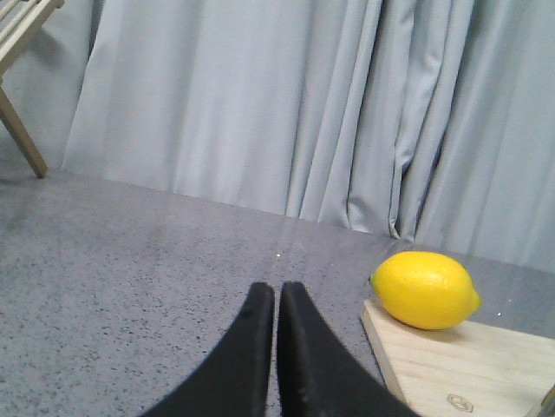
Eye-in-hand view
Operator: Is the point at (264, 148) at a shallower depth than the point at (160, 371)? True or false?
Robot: false
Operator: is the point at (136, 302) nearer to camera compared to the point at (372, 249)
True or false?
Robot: true
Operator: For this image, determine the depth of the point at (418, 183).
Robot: 72.4 cm
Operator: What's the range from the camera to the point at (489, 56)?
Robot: 68.8 cm
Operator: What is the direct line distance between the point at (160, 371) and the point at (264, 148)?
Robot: 47.4 cm
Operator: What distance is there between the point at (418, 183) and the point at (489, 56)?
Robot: 22.7 cm
